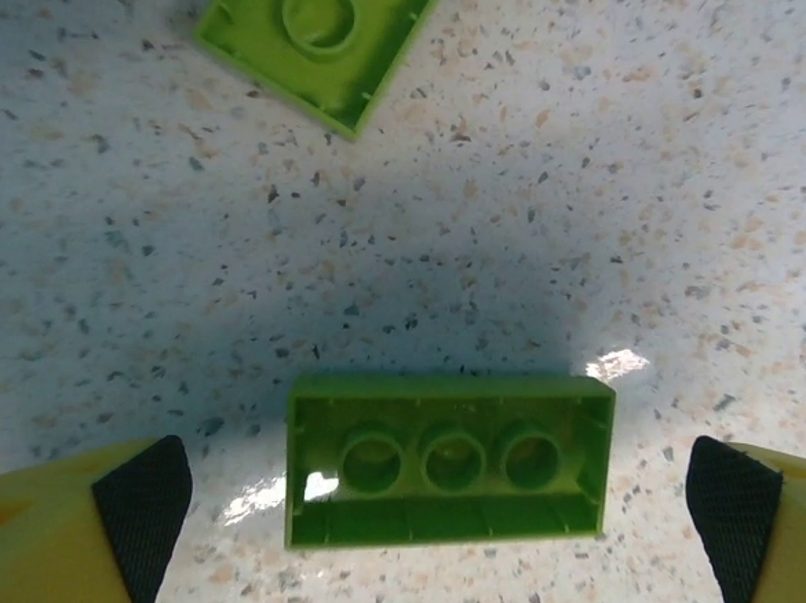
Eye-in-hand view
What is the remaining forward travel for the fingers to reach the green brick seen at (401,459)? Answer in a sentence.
The remaining forward travel before the fingers are even with the green brick seen at (401,459) is 0.8 centimeters.
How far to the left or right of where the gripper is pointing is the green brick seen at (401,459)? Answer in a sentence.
For the fingers to line up with the green brick seen at (401,459), the hand should shift 0.7 centimeters left.
